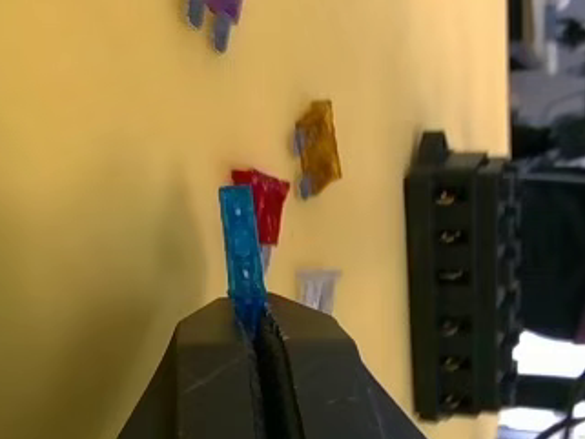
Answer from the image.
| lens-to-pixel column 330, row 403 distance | 7 cm |
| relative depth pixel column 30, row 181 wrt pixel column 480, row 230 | -18 cm |
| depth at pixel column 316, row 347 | 8 cm |
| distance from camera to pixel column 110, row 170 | 10 cm |
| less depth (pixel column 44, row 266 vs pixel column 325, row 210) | Pixel column 44, row 266 |
